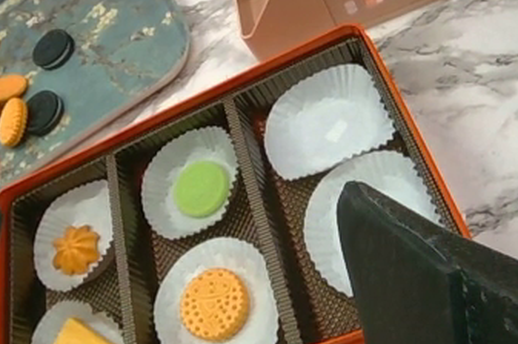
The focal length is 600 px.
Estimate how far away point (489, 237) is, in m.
0.353
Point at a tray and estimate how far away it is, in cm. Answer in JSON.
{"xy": [134, 284], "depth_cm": 40.8}
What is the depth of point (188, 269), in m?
0.425
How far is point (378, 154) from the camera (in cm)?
38.7
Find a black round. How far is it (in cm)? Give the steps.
Pixel: (54, 46)
Edges: (38, 65), (68, 34)
Span in pixels = sqrt((68 - 38)**2 + (65 - 34)**2) = 43 px
True span ~ 4.5 cm
Distance = focal length * true span / span in pixels = 600 * 4.5 / 43 = 62.8 cm
